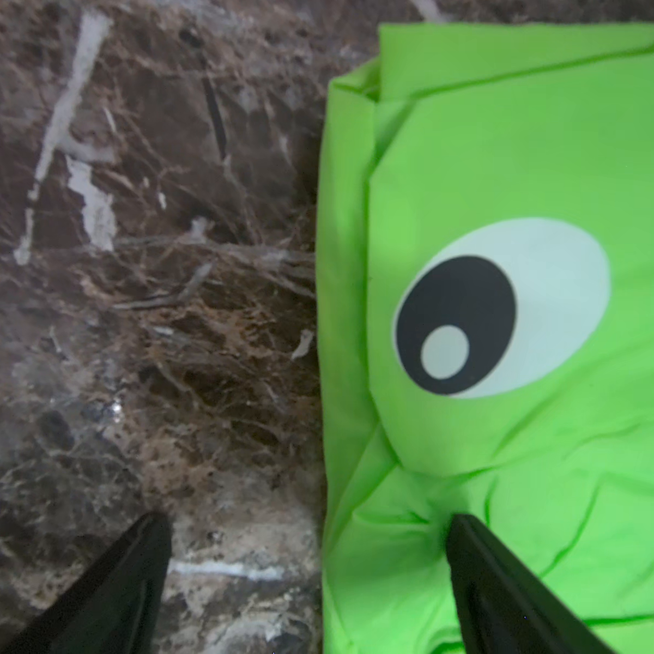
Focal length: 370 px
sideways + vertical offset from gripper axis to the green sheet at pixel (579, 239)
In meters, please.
Move 0.060 meters right and 0.067 meters up.
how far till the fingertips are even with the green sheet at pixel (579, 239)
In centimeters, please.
1.8 centimeters along the approach axis.
